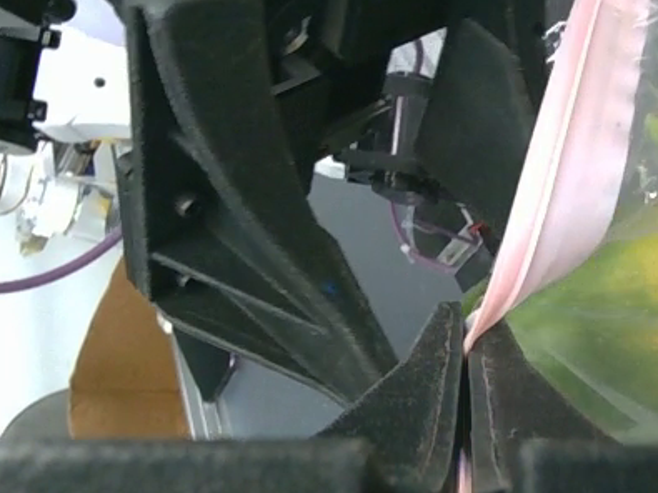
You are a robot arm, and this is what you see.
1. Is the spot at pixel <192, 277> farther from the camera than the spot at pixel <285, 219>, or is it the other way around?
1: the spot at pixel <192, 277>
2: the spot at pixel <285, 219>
1
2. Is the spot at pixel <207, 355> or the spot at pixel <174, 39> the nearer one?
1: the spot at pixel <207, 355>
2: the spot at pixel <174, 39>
2
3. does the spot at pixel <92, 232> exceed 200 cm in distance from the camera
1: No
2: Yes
1
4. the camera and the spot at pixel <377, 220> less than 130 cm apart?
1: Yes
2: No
1
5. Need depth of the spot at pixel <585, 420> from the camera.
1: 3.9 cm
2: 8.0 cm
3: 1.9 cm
2
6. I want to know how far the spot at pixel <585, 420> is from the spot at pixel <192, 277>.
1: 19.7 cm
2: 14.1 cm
2
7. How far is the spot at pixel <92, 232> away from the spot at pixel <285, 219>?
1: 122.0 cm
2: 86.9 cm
2
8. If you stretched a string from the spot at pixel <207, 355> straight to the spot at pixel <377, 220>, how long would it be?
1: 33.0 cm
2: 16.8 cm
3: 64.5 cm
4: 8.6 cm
1
